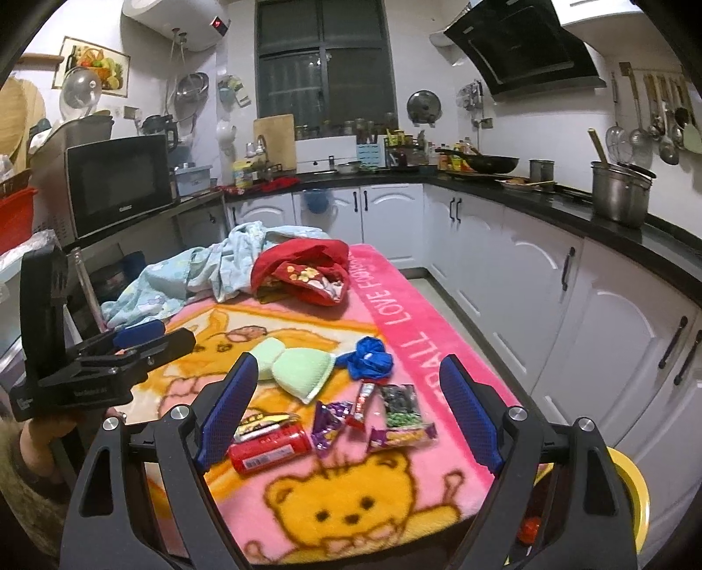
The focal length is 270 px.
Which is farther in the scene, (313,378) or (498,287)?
(498,287)

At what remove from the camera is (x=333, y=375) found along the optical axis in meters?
0.375

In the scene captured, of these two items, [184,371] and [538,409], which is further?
[538,409]

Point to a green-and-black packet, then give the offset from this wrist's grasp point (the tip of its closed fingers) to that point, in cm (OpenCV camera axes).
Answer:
(399, 406), offset (6.0, 10.5, 16.6)

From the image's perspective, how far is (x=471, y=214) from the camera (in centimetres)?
111.1

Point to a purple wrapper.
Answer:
(326, 423)

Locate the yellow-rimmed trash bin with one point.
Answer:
(631, 495)

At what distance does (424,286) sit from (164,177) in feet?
5.342

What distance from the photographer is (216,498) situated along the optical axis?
19.7cm

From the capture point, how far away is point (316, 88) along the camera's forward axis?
1832mm

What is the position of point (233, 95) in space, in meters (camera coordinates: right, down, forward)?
(-0.924, -1.538, 1.606)

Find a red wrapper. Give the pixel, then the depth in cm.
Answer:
[270,448], 24.0 cm

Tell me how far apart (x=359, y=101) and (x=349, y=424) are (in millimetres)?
2331

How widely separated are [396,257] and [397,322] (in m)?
1.372

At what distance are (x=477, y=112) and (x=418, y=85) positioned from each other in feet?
1.838

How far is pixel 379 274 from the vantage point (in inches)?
26.54

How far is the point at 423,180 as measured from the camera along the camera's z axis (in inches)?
62.24

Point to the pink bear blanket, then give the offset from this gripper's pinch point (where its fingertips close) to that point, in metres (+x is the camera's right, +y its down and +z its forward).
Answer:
[395,323], offset (0.083, 0.029, 0.353)

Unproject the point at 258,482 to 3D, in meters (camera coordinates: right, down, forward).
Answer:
(-0.098, 0.210, 0.223)

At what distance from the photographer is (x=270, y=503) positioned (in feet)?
0.658

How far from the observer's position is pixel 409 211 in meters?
1.663

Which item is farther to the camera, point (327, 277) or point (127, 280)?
point (127, 280)

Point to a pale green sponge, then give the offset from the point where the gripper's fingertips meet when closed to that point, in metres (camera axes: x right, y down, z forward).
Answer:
[295, 365], offset (-0.074, 0.070, 0.222)
